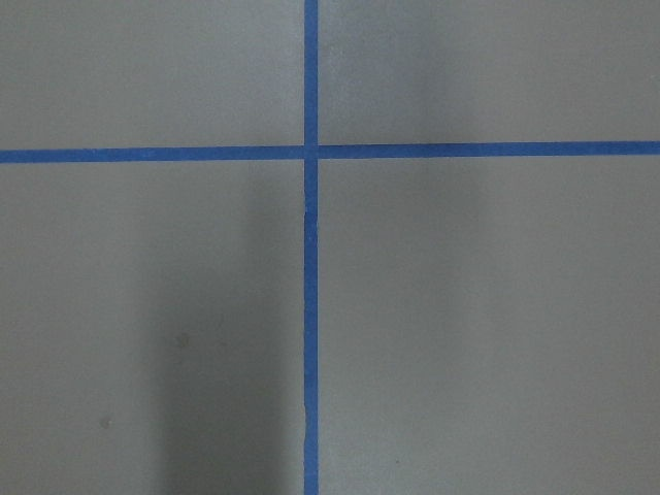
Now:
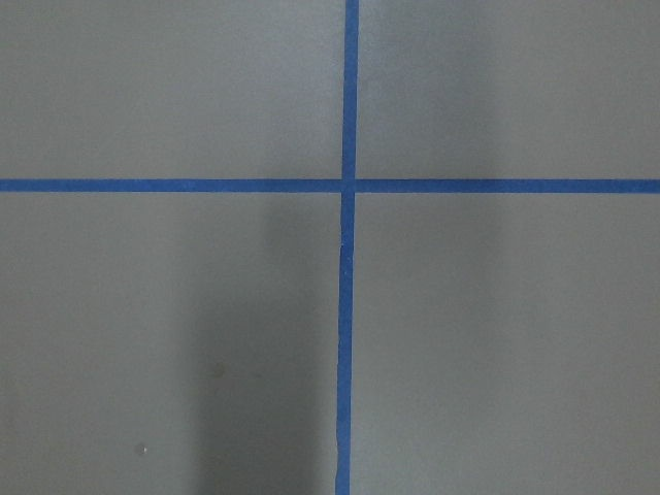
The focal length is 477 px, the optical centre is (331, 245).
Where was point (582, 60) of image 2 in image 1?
[539, 24]
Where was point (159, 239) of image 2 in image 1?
[118, 210]
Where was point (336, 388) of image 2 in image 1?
[303, 354]
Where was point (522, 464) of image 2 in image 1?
[486, 423]
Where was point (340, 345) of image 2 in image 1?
[306, 312]
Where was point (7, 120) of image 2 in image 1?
out of view
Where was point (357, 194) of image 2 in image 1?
[319, 160]
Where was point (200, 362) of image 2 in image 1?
[164, 333]
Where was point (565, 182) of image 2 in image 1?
[525, 145]
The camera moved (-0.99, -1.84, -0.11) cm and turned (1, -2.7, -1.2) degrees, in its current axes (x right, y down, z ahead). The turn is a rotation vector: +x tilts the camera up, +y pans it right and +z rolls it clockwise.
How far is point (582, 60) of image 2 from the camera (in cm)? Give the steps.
In image 1: (539, 24)
Lens distortion: small
With the camera's turn undone = (539, 24) rotated by (-1, 2.7, 1.2) degrees = (569, 34)
Parallax in y = 34 - 60 = -26 px
Pixels from centre = 34 - 245 = -211 px
Depth = (focal length * move down - pixels from centre * move ahead) / parallax = (477 * (-1.84) - (-211) * (-0.11)) / (-26) = (-877.68 - 23.21) / (-26) = -900.89 / (-26) = 34.6 cm
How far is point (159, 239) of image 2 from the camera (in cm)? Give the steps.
In image 1: (118, 210)
Lens distortion: small
With the camera's turn undone = (118, 210) rotated by (-1, 2.7, 1.2) degrees = (145, 215)
Parallax in y = 215 - 239 = -24 px
Pixels from centre = 215 - 245 = -30 px
Depth = (focal length * move down - pixels from centre * move ahead) / parallax = (477 * (-1.84) - (-30) * (-0.11)) / (-24) = (-877.68 - 3.3) / (-24) = -880.98 / (-24) = 36.7 cm
